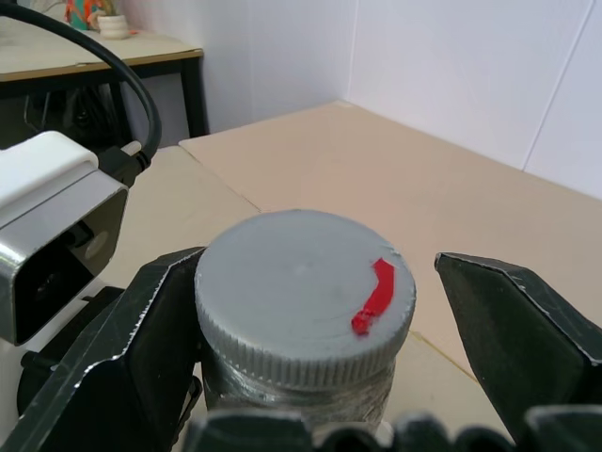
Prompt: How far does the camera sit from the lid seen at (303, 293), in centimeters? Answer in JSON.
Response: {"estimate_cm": 7.0}

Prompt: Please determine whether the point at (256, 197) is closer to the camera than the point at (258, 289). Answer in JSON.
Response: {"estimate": false}

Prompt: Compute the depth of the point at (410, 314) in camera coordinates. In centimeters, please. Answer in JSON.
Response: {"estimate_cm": 7.5}

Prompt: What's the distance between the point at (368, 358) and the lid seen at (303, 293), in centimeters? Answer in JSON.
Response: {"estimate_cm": 1.6}

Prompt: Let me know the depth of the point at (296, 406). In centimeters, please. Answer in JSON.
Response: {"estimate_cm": 6.6}

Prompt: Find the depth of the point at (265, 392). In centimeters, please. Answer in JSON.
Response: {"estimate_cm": 6.7}

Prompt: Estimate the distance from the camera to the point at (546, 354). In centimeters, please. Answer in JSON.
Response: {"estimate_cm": 6.3}

